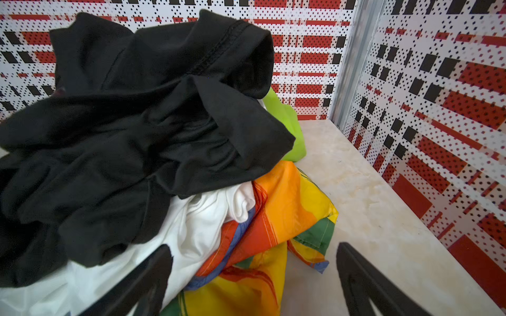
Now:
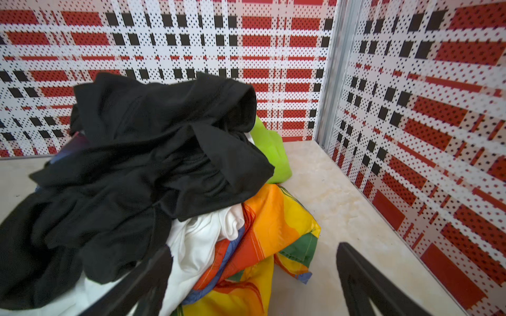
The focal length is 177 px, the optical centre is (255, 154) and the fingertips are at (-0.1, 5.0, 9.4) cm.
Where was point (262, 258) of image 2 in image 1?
[275, 244]
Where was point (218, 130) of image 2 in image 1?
[227, 86]
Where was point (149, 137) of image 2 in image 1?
[140, 90]
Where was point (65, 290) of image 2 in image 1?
[53, 269]
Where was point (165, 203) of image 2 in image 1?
[161, 177]
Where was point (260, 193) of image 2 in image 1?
[274, 171]
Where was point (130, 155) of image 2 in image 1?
[117, 115]
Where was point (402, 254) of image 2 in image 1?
[431, 245]
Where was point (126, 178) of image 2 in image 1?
[111, 142]
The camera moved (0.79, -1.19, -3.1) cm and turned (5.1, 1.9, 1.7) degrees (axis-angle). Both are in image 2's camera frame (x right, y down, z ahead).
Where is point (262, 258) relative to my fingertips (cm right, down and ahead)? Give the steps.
In image 1: (275, 244)
Lens distortion: small
Corrected for the turn = (275, 244) rotated by (-5.1, -1.9, -1.7) degrees = (273, 264)
Parallax in x = 273 − 262 = 11 px
Pixels from centre = 273 − 255 = 18 px
Depth = (focal length × move right − pixels from centre × move ahead) ÷ parallax = (177 × 0.79 − 18 × (-3.1)) ÷ 11 = (139.83 − (-55.8)) ÷ 11 = 195.63 ÷ 11 = 17.8 cm
Right of the camera ≈ 0.7 cm
Down from the camera ≈ 9.9 cm
Offset = (right, down, depth) − fingertips = (0.7, 9.9, 17.8) − (-0.1, 5.0, 9.4) = (0.8, 4.9, 8.4) cm
Between the fingers? no
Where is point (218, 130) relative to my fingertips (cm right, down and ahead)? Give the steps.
In image 1: (227, 86)
Lens distortion: small, but non-square pixels can throw off triangulation
Depth ≈ 15.4 cm
Right of the camera = (x − centre x) × depth ÷ focal length = (218 − 255) × 15.4 ÷ 177 = -3.2 cm
Down from the camera = (y − centre y) × depth ÷ focal length = (130 − 154) × 15.4 ÷ 177 = -2.1 cm
Offset = (right, down, depth) − fingertips = (-3.2, -2.1, 15.4) − (-0.1, 5.0, 9.4) = (-3.1, -7.1, 6.0) cm
Between the fingers? no
